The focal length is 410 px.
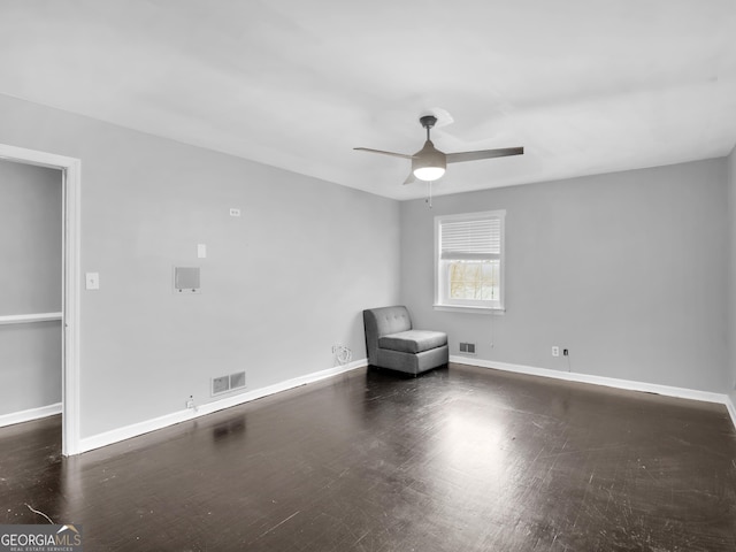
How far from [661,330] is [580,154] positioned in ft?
7.07

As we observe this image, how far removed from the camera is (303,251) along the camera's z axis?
15.9 ft

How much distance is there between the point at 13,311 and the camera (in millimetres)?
3680

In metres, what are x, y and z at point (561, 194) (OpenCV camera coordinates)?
(2.40, -1.00, 5.04)

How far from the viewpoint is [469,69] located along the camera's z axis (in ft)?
7.70

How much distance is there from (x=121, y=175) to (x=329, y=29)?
7.38ft

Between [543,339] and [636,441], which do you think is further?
[543,339]

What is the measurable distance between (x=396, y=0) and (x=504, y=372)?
15.3 ft

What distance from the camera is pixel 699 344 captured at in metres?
4.24

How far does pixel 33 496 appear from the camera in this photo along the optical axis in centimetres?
242

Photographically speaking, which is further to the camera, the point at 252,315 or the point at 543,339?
the point at 543,339

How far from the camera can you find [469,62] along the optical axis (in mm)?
2271

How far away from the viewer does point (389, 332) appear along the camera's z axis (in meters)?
5.67

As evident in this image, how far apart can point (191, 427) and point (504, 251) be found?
422 cm

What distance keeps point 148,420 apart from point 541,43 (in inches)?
153

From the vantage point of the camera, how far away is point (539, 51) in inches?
84.7

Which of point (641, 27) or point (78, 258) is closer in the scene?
point (641, 27)

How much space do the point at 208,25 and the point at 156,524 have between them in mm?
2540

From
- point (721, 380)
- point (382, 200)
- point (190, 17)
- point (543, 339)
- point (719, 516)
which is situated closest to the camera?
point (190, 17)

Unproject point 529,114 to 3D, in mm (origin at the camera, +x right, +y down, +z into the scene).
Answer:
(1190, -1190, 3000)

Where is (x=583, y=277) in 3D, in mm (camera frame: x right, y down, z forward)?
(2596, 21, 4906)

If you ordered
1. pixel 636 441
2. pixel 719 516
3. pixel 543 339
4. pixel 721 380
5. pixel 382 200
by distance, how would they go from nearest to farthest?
pixel 719 516 < pixel 636 441 < pixel 721 380 < pixel 543 339 < pixel 382 200

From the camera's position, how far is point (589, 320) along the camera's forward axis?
4.87 m
